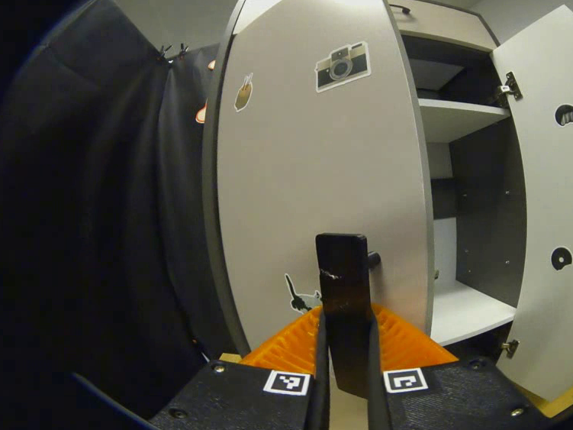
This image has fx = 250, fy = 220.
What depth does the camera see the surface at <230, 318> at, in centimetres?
roughly 30.3 centimetres
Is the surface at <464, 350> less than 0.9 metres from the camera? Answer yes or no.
yes
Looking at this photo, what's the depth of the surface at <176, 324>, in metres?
roughly 0.724 metres
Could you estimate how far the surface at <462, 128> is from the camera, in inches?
roughly 14.2 inches
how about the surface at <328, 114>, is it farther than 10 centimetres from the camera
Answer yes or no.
yes
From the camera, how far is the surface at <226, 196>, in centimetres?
roughly 27.3 centimetres
